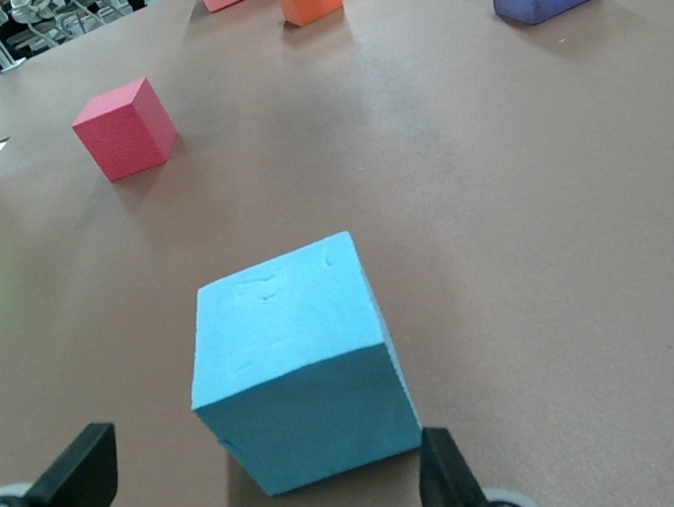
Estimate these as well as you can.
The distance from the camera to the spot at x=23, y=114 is 74.9 cm.
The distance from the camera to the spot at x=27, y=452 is 24.4 cm.
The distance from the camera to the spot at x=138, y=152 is 43.8 cm.
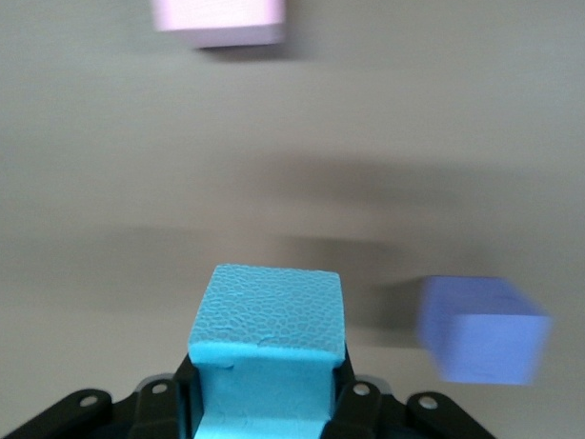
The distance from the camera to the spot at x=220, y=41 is 22.6 cm.
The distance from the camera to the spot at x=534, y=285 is 31.0 cm.
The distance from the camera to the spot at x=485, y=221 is 29.3 cm.
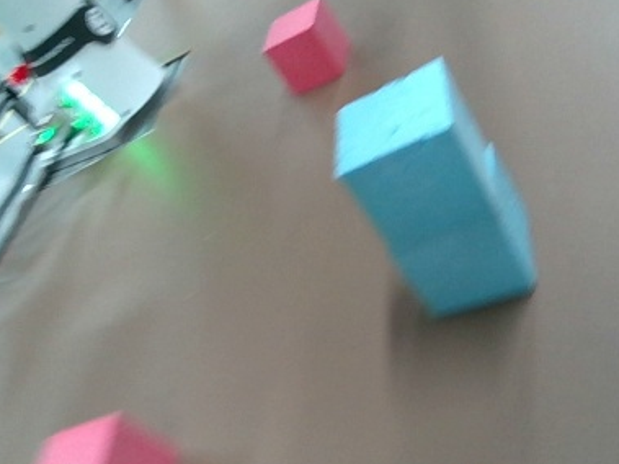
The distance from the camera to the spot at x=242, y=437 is 39.1 cm.
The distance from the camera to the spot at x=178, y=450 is 41.5 cm.
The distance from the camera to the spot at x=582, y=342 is 30.7 cm.
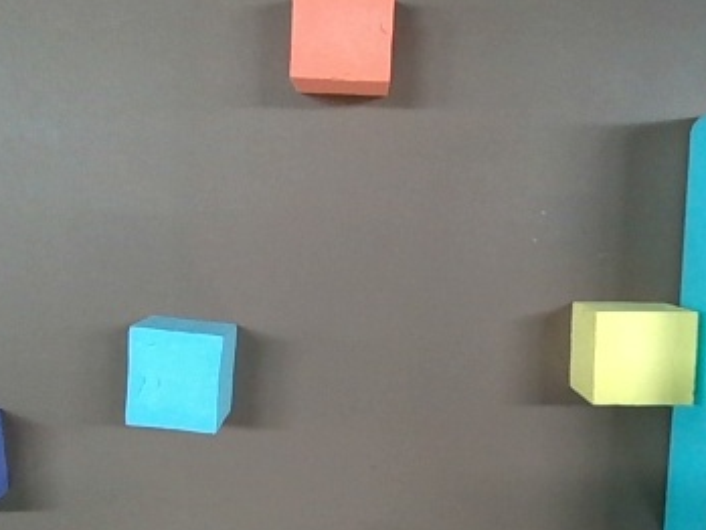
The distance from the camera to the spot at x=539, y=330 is 53.8 cm.
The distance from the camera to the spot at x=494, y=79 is 52.9 cm.
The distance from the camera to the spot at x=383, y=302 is 53.8 cm.
